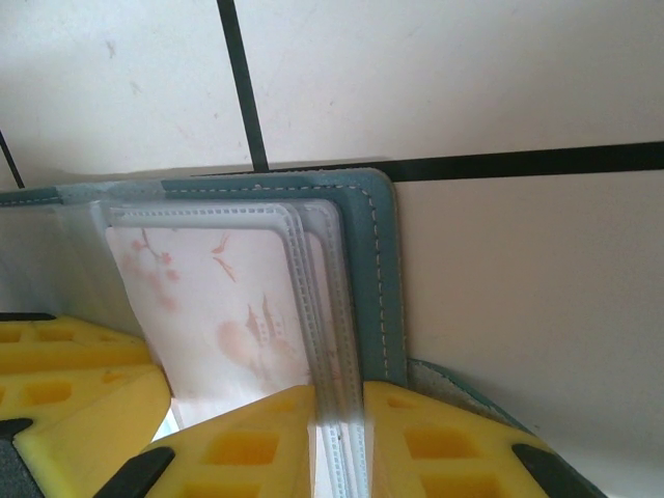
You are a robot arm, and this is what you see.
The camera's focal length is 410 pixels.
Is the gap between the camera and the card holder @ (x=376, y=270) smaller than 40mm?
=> no
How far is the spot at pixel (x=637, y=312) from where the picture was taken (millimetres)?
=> 65mm
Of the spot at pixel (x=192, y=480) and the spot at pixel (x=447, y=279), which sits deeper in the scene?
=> the spot at pixel (x=447, y=279)
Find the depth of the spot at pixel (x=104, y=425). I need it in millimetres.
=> 99mm
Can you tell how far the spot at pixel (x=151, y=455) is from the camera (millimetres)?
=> 62mm
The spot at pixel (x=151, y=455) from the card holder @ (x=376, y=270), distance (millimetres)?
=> 49mm
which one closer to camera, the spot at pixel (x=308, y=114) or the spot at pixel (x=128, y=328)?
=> the spot at pixel (x=308, y=114)
